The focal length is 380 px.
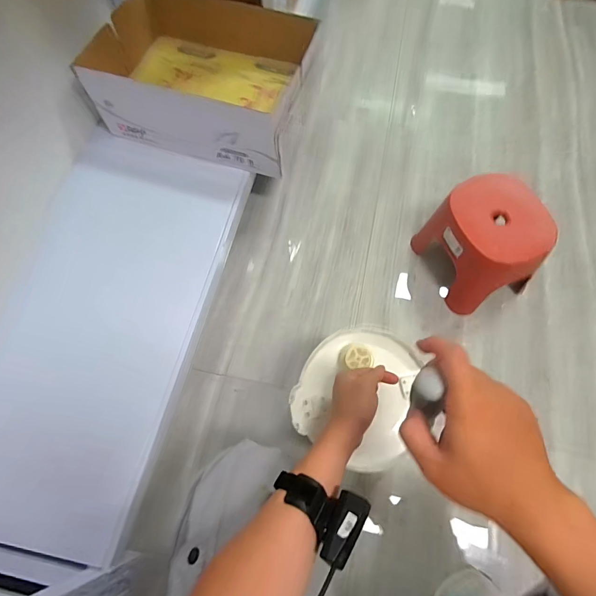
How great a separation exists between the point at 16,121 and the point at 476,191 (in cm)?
90.8

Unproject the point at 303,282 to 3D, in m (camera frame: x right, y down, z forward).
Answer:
(0.014, -0.037, 0.918)

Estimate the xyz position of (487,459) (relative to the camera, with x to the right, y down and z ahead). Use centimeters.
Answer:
(13.8, 11.7, 27.1)

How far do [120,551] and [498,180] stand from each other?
0.955 m

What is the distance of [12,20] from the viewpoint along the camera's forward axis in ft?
2.320

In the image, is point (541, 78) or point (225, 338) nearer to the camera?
point (225, 338)

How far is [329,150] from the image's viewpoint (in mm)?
1073

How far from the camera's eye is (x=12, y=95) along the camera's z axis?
730mm

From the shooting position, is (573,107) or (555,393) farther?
(573,107)

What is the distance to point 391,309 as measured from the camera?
0.889 m

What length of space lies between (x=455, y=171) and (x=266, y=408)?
818 mm

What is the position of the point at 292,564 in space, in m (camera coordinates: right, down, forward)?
(-0.004, 0.263, 0.379)

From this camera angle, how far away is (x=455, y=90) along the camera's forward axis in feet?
3.877

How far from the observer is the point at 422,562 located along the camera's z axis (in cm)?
68.8

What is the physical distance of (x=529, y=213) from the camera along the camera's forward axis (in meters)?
0.748

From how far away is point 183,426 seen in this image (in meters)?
0.791

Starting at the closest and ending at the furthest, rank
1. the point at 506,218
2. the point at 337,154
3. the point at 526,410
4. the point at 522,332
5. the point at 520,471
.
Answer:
1. the point at 520,471
2. the point at 526,410
3. the point at 506,218
4. the point at 522,332
5. the point at 337,154

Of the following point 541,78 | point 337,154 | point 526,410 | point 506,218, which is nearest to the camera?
point 526,410

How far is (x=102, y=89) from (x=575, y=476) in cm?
125.2

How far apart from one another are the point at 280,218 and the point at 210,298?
323 millimetres

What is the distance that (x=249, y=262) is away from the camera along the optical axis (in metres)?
0.940

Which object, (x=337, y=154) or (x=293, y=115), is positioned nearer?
(x=293, y=115)

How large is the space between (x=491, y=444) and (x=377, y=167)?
92.4cm
